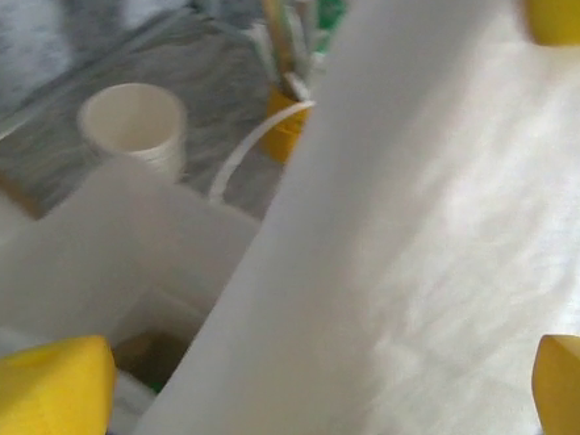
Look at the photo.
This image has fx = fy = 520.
Operator: Relative to the lidless cream cup at (132,125), is a leftward gripper move in the camera view a move away from or toward it? Answer in JSON.
Robot: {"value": "toward"}
Operator: In the camera's view, shifting the gripper which way, left or right, would widen the sideways gap to the lidless cream cup at (132,125)? Answer in JSON.
Robot: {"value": "right"}
